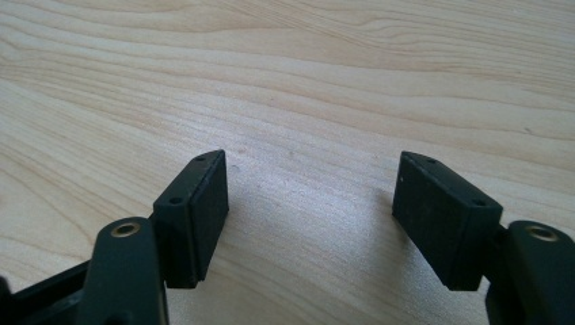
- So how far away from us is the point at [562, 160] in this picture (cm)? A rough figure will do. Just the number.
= 15
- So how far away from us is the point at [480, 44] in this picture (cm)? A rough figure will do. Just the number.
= 18
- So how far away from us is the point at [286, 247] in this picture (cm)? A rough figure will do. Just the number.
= 12
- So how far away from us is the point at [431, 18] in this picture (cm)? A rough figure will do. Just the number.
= 20
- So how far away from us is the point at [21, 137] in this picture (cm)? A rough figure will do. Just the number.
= 15
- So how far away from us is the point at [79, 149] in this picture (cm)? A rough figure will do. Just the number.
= 15
